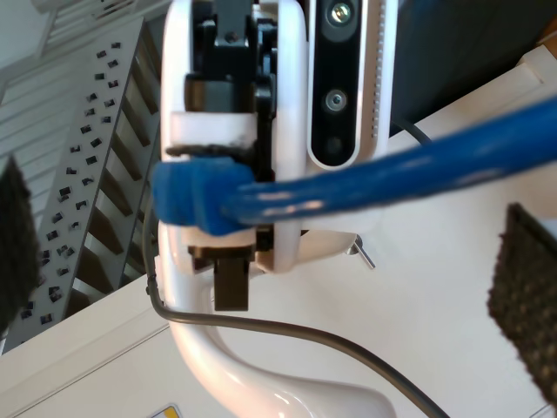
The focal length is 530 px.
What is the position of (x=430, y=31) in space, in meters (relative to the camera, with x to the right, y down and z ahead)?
(0.325, -0.391, 1.192)

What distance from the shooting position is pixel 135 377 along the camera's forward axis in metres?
1.486

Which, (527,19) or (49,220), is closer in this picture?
(527,19)

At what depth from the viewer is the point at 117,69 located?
3.704 metres

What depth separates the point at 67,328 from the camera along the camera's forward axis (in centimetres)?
154.8

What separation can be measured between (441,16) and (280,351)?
3.060 ft

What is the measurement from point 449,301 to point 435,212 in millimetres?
261

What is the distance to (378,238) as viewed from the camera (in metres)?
1.581

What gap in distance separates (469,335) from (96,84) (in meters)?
3.089

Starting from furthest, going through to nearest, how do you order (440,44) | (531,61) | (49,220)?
(49,220), (531,61), (440,44)

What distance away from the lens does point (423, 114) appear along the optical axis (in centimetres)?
173.6

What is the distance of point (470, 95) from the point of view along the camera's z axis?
1837 millimetres

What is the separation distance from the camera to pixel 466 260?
4.978ft

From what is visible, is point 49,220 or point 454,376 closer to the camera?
point 454,376

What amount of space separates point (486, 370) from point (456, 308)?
0.581 ft

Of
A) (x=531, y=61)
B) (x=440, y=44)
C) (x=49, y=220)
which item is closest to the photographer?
(x=440, y=44)

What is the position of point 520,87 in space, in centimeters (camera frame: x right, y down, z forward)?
(82.6, -42.0, 187.7)

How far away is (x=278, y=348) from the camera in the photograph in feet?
4.796

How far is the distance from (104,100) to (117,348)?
2516mm

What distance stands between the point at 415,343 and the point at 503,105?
0.894 metres

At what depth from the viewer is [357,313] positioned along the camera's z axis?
153.3 cm

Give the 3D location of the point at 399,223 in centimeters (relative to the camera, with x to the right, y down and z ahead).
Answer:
(34.2, 4.8, 157.7)

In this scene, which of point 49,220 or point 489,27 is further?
point 49,220
